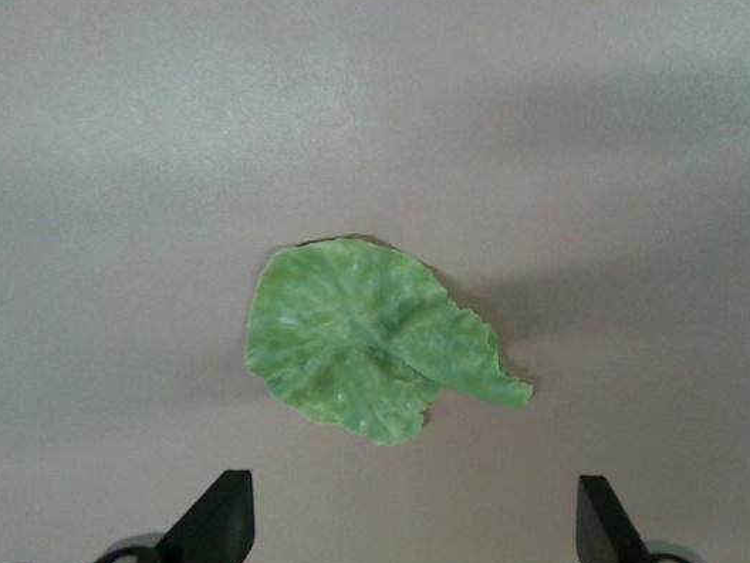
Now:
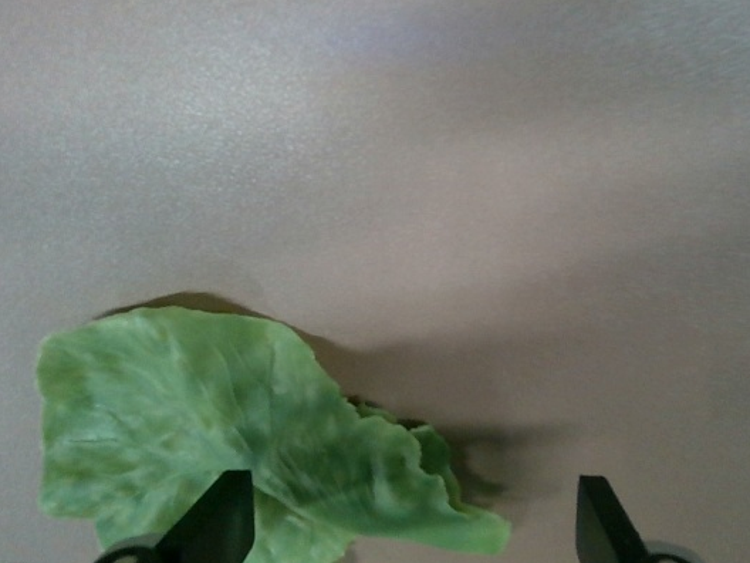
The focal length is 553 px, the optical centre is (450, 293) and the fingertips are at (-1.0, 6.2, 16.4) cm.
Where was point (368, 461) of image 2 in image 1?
[457, 338]
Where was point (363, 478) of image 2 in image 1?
[452, 349]
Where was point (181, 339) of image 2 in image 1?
[359, 258]
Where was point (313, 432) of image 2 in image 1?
[427, 318]
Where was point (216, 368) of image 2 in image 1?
[373, 279]
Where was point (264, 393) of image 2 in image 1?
[396, 297]
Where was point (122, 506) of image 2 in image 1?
[291, 369]
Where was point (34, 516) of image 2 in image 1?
[239, 368]
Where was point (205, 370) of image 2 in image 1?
[367, 279]
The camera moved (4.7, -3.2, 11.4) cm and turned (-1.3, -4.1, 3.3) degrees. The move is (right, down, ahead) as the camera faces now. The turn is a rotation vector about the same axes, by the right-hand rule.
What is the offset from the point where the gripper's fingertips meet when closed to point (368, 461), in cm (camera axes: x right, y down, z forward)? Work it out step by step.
Match in image 1: (457, 338)
Lens distortion: small
With the camera's turn undone = (457, 338) rotated by (1.3, 4.1, -3.3) degrees = (499, 324)
Disparity in y = 324 − 461 = -137 px
Pixels from centre = 324 − 293 = 31 px
Depth = (focal length × move down − pixels from centre × move ahead) / disparity = (553 × (-3.2) − 31 × 11.4) / (-137) = (-1769.6 − 353.4) / (-137) = -2123 / (-137) = 15.5 cm
Right of the camera = (x − centre x) × depth / focal length = (368 − 450) × 15.5 / 553 = -2.3 cm
Down from the camera = (y − centre y) × depth / focal length = (461 − 293) × 15.5 / 553 = 4.7 cm
From the fingertips = (right, down, depth) − fingertips = (-2.3, 4.7, 15.5) − (-1.0, 6.2, 16.4) = (-1.3, -1.5, -0.9) cm
Would closing now pinch that exact spot? maybe
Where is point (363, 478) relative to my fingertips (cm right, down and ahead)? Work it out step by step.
Match in image 1: (452, 349)
Lens distortion: small
With the camera's turn undone = (452, 349) rotated by (1.3, 4.1, -3.3) degrees = (494, 335)
Disparity in y = 335 − 478 = -143 px
Pixels from centre = 335 − 293 = 42 px
Depth = (focal length × move down − pixels from centre × move ahead) / disparity = (553 × (-3.2) − 42 × 11.4) / (-143) = (-1769.6 − 478.8) / (-143) = -2248.4 / (-143) = 15.7 cm
Right of the camera = (x − centre x) × depth / focal length = (363 − 450) × 15.7 / 553 = -2.5 cm
Down from the camera = (y − centre y) × depth / focal length = (478 − 293) × 15.7 / 553 = 5.3 cm
From the fingertips = (right, down, depth) − fingertips = (-2.5, 5.3, 15.7) − (-1.0, 6.2, 16.4) = (-1.5, -0.9, -0.7) cm
Would closing now pinch that exact spot? maybe
